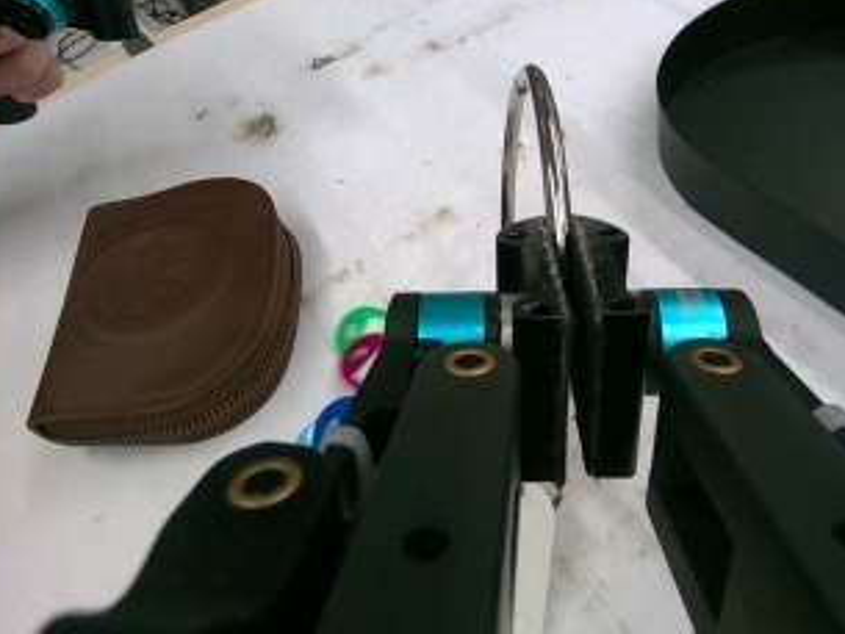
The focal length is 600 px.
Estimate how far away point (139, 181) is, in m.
0.330
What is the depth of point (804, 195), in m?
0.231
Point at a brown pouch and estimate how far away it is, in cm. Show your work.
Pixel: (178, 322)
Opposite edges: (69, 288), (290, 351)
Span in the image = √((290 - 69)² + (351 - 288)²) = 230 px
Real span ≈ 8.7 cm
Depth = focal length × real span / span in the image = 600 × 8.7 / 230 = 22.7 cm
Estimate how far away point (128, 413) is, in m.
0.195
